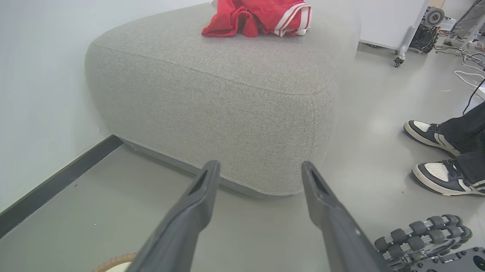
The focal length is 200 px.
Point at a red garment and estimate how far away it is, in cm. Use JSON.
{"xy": [280, 17], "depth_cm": 37.3}
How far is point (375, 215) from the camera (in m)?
0.550
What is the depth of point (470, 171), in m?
0.574
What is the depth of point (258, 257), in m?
0.456
